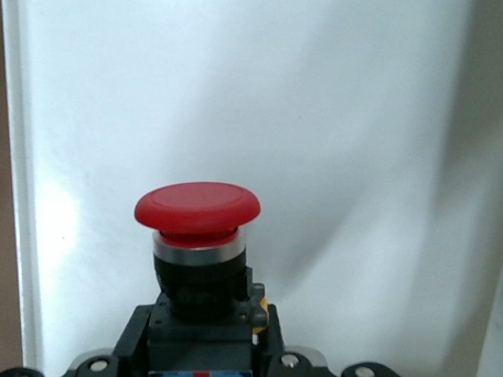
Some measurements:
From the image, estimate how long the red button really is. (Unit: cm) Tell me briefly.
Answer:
close to 3.9 cm
